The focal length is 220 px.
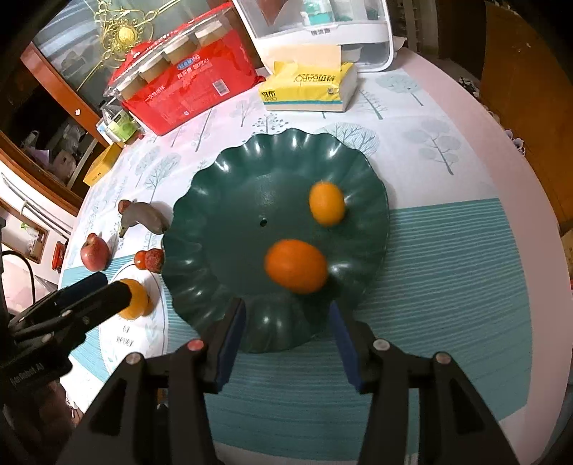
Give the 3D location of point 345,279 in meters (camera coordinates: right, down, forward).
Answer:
(0.045, 0.026, 0.162)

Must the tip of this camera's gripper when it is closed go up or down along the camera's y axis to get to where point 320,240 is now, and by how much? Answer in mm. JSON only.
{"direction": "up", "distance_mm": 42}

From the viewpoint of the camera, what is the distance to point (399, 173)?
200mm

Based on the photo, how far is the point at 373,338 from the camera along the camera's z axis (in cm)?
8.2

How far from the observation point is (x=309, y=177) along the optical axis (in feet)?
0.730

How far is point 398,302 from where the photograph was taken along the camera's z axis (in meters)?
0.158

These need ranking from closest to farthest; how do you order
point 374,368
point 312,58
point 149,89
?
point 374,368 < point 312,58 < point 149,89

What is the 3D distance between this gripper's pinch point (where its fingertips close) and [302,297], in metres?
0.046

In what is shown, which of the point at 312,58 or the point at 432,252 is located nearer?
the point at 432,252

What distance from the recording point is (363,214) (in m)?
0.178

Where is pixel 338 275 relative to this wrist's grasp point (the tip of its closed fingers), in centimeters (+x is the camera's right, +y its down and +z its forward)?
(3.9, -1.3, 3.9)

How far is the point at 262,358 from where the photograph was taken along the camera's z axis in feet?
0.568

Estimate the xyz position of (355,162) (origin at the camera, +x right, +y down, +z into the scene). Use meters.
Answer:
(0.066, -0.080, 0.193)

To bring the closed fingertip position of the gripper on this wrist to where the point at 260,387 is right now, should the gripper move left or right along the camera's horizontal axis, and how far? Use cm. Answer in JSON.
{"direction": "left", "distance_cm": 2.5}

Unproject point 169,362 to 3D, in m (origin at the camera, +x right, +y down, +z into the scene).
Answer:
(-0.046, 0.046, 0.068)

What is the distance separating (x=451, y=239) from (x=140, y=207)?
39.2 cm

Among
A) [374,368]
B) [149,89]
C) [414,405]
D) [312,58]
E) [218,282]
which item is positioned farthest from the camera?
[149,89]

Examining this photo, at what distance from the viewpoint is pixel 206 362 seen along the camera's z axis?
7.0cm

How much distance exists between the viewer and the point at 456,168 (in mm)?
181

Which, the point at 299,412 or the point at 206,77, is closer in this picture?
the point at 299,412

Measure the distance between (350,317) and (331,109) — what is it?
11.16 inches

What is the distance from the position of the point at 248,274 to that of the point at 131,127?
66.5cm

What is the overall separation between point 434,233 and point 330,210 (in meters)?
0.101

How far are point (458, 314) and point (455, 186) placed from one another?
0.132 metres

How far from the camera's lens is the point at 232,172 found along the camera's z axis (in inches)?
10.07

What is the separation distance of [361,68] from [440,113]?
18.3 centimetres

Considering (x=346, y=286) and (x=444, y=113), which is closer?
(x=346, y=286)
